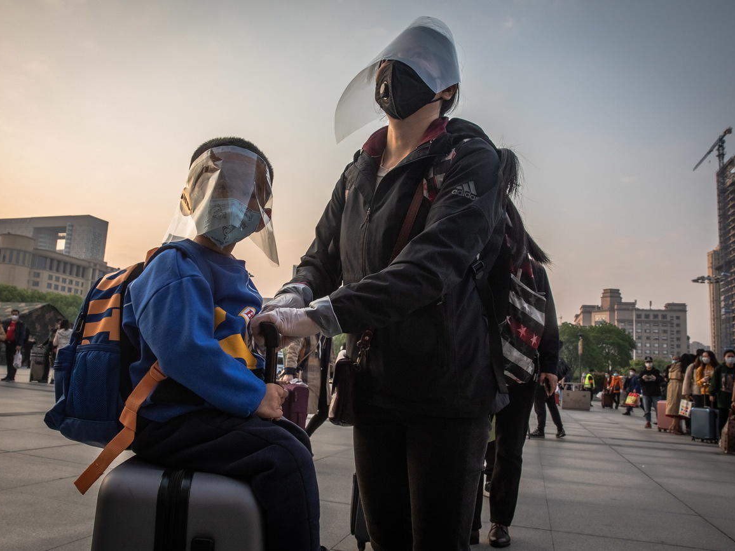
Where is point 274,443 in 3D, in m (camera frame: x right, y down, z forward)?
(-0.26, 0.47, 1.61)

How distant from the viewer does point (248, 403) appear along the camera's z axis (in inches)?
65.2

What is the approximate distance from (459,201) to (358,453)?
0.93 meters

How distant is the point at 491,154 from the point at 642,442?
11243mm

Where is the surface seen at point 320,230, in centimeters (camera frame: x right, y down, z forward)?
(-19, -18, 233)

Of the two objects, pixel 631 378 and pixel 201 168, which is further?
pixel 631 378

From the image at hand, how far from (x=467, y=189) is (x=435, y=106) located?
1.52 ft

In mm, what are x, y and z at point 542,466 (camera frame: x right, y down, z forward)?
(2167, 2376, 7214)

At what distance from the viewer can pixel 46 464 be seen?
5017 millimetres

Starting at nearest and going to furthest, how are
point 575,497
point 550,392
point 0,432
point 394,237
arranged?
1. point 394,237
2. point 550,392
3. point 575,497
4. point 0,432

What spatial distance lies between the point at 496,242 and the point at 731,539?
11.9 feet

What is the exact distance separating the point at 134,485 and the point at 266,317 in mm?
558

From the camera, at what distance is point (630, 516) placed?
4706mm

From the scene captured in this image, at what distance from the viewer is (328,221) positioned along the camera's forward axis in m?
2.31

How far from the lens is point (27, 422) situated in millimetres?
7523

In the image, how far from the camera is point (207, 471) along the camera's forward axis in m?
1.58

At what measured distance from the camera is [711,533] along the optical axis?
427cm

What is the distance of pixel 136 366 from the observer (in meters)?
1.69

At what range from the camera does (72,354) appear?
1.76 m

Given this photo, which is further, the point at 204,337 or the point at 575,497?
the point at 575,497

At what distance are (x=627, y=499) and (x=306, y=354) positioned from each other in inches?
177

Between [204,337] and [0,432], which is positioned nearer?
[204,337]

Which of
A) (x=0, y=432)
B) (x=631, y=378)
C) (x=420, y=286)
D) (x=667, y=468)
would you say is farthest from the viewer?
(x=631, y=378)
